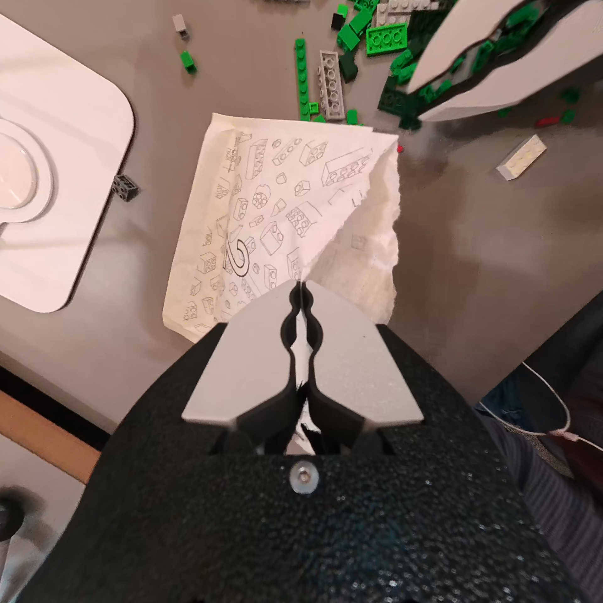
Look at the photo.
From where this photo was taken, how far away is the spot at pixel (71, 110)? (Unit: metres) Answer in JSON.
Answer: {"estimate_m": 0.217}
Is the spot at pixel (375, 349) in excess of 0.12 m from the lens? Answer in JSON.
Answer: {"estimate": false}
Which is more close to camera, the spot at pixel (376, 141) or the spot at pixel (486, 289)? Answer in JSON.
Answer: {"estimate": "spot at pixel (376, 141)"}
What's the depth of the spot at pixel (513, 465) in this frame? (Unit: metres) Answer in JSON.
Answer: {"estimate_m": 0.206}
